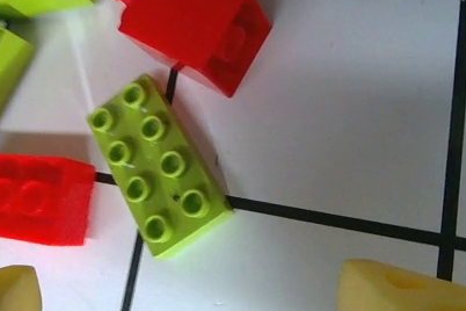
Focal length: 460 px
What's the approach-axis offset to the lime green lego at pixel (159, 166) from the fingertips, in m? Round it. 0.07
